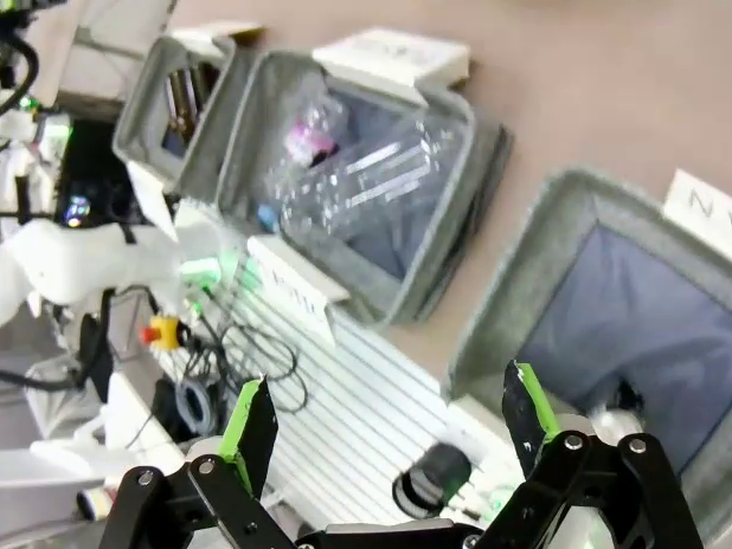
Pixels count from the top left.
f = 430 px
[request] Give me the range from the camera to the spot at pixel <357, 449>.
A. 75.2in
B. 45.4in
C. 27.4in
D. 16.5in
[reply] C
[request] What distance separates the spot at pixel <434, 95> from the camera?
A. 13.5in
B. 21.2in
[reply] A
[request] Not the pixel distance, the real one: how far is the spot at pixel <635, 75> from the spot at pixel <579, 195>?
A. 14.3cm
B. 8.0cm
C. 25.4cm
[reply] A
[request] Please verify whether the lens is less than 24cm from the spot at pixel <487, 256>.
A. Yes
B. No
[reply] B
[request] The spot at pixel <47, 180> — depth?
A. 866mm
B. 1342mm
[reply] B
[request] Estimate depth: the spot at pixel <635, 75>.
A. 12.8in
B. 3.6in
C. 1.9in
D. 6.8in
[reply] A
